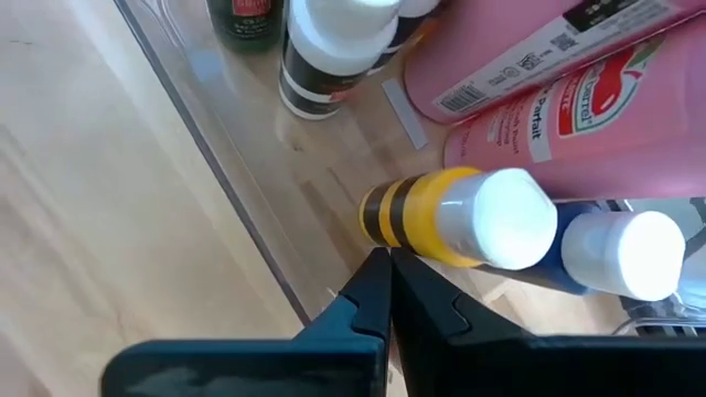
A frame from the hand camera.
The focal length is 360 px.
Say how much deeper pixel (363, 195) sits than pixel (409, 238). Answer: Close to 0.063 meters.
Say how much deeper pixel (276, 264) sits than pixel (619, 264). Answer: Close to 0.073 meters.
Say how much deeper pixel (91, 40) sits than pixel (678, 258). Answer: Close to 0.050 meters.
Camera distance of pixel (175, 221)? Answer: 0.164 meters.
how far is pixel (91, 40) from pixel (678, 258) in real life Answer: Roughly 0.240 meters.
